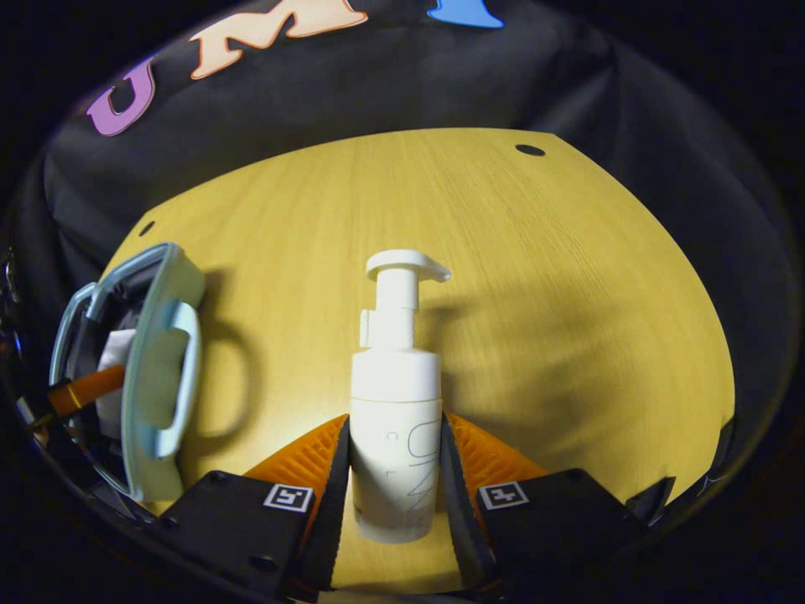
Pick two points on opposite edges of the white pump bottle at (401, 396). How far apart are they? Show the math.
Actual size ~ 4.2 cm
Endpoints: (351, 394), (441, 399)
Size in the image = sqrt((441 - 351)**2 + (399 - 394)**2) = 90 px
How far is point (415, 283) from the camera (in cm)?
13.5
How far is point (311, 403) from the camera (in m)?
0.19
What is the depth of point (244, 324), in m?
0.23
